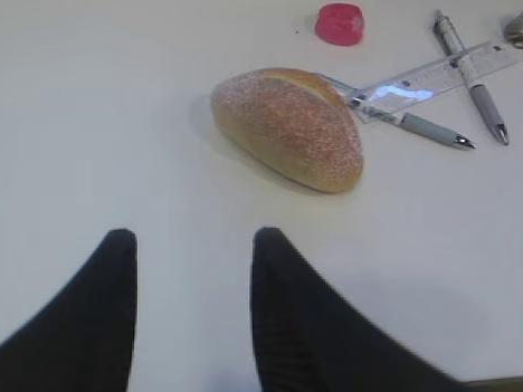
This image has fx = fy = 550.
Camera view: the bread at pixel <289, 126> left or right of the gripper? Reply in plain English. Pretty sure it's right.
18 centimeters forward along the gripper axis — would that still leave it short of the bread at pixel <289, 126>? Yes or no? Yes.
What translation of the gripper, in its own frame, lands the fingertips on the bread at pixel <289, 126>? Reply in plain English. Move the gripper 6.5 centimeters to the right, 5.7 centimeters down and 23.0 centimeters forward.
